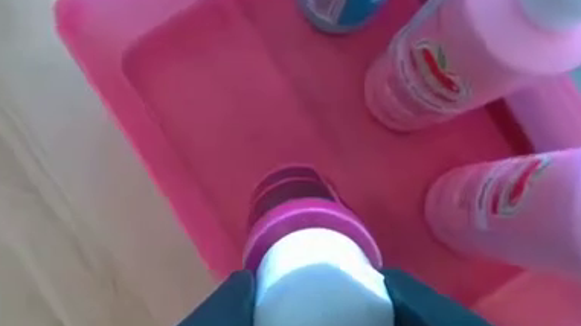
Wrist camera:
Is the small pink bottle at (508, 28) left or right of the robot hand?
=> Right
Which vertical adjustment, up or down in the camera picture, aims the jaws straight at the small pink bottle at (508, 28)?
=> Up
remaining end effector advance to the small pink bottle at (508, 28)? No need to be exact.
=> Around 2 inches
